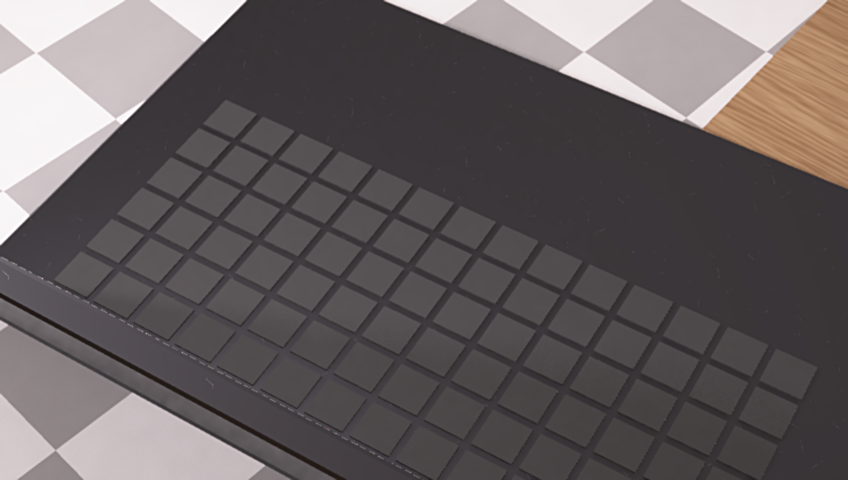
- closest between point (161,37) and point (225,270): point (225,270)
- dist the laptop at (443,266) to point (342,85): 4.2 inches
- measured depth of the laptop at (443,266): 21.5 inches
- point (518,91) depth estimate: 23.9 inches
